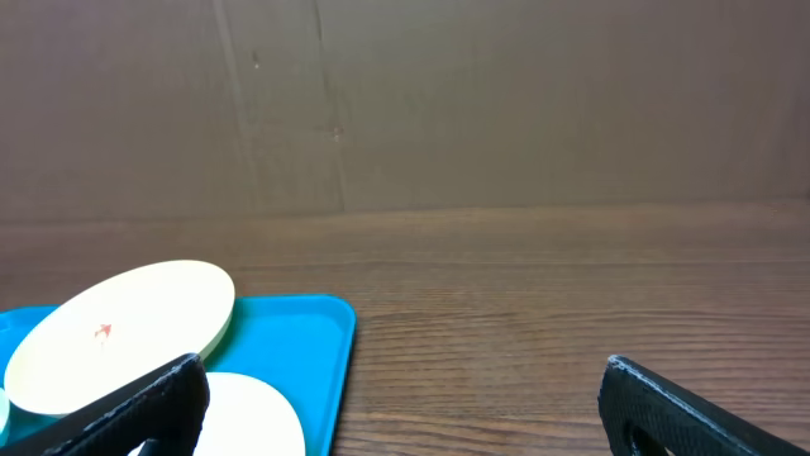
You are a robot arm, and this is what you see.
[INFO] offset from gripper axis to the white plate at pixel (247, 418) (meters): left 0.11 and down 0.18
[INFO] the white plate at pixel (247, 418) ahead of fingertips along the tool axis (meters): 0.14
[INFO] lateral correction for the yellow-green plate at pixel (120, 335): left
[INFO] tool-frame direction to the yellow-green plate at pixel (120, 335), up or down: down
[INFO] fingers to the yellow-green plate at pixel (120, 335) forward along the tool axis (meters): 0.24
